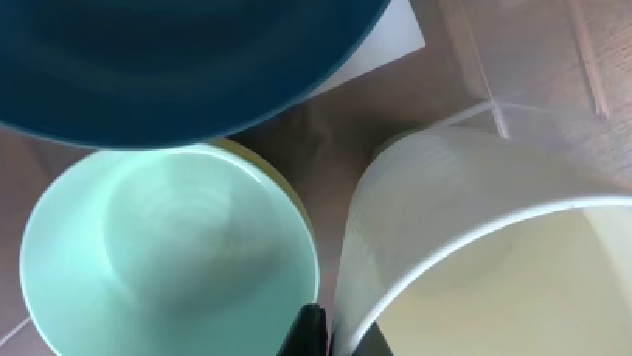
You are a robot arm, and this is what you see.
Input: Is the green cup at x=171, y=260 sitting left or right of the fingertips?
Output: The green cup at x=171, y=260? left.
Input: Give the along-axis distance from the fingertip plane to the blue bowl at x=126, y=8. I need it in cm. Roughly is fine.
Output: Looks like 15 cm.
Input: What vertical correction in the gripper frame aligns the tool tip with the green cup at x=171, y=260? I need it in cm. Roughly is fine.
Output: The TCP, moving up or down in the tool frame to center on the green cup at x=171, y=260, needs to go 9 cm down.
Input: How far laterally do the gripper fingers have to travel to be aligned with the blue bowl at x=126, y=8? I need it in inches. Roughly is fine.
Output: For the blue bowl at x=126, y=8: 4 in to the left.
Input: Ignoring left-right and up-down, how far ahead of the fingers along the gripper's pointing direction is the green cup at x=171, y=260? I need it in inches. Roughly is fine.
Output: That'd be 5 in.
